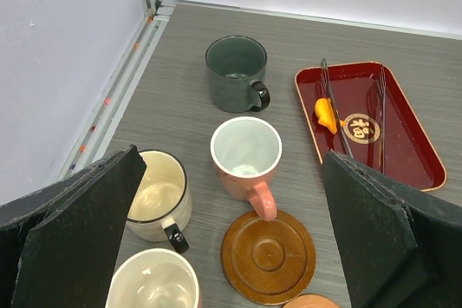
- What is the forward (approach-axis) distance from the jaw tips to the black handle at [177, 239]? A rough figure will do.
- about 5 cm
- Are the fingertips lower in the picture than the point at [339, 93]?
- yes
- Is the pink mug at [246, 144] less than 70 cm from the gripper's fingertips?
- yes
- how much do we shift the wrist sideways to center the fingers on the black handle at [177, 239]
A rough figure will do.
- 6 cm to the left
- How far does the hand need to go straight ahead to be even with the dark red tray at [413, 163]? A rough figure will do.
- about 18 cm
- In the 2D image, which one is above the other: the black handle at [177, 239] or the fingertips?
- the fingertips
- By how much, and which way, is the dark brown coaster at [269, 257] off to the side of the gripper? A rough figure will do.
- 4 cm to the right
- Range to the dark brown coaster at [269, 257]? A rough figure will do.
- about 40 cm
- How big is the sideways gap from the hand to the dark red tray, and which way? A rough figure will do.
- 26 cm to the right
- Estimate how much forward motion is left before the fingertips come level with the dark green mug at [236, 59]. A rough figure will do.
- about 34 cm
